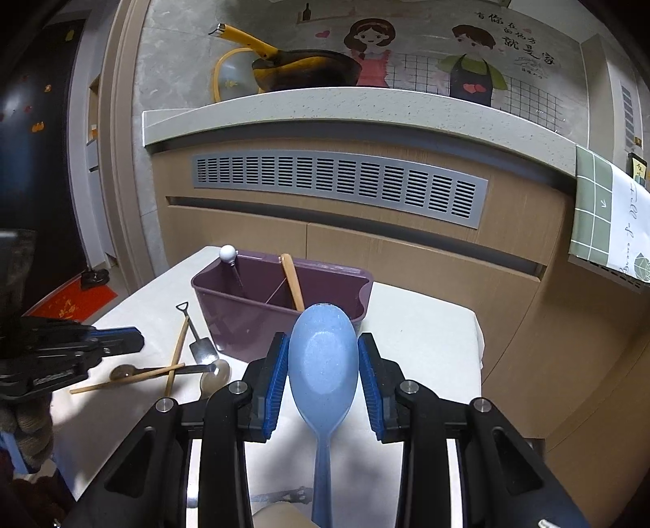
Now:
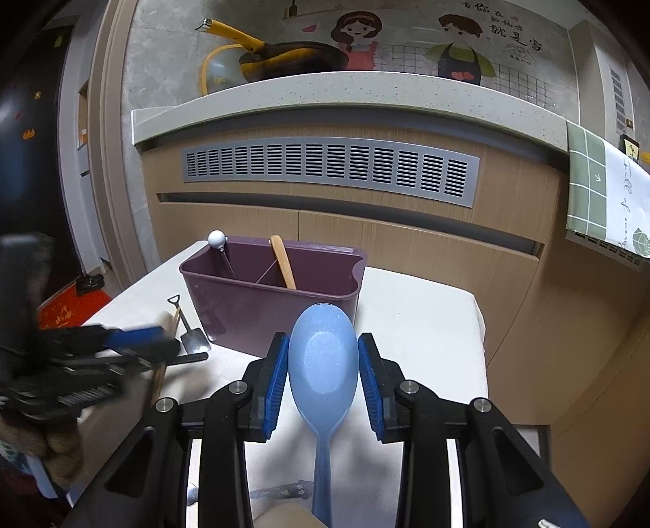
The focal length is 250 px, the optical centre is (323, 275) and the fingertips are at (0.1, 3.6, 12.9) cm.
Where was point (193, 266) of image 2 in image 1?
[204, 281]
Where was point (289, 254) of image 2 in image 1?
[298, 272]
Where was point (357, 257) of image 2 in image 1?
[363, 279]
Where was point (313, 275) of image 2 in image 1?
[320, 294]
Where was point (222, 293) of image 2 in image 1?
[231, 305]
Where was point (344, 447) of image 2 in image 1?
[344, 449]
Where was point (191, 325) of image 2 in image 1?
[200, 334]
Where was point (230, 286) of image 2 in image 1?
[241, 304]
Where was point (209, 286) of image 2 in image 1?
[219, 300]
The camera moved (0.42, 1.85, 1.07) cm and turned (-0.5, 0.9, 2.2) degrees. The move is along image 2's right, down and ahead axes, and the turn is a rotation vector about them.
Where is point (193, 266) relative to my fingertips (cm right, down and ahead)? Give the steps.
In image 1: (204, 281)
Lens distortion: too large to triangulate
Estimated depth: about 25.4 cm
Right of the camera: about -14.7 cm
Down from the camera: about -1.0 cm
Offset = (right, down, depth) - fingertips = (-14.7, -1.0, 25.4) - (0.1, 3.6, 12.9) = (-14.8, -4.6, 12.5) cm
Between the fingers? no
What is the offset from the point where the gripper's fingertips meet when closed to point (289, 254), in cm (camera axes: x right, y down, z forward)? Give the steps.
In image 1: (298, 272)
Lens distortion: small
With the camera's turn undone = (298, 272) rotated by (0.5, -0.9, -2.2) degrees = (294, 271)
Shift in y = 271 - 254 = 17 px
Pixels from centre = 271 - 275 = -4 px
Depth = (focal length * move down - pixels from centre * move ahead) / shift = (250 * 1.85 - (-4) * 1.07) / 17 = (462.5 - (-4.28)) / 17 = 466.78 / 17 = 27.5 cm
Right of the camera = (x - centre x) * depth / focal length = (289 - 323) * 27.5 / 250 = -3.7 cm
Down from the camera = (y - centre y) * depth / focal length = (254 - 275) * 27.5 / 250 = -2.3 cm
Offset = (right, down, depth) - fingertips = (-3.7, -2.3, 27.5) - (0.1, 3.6, 12.9) = (-3.8, -5.9, 14.6) cm
Between the fingers? no
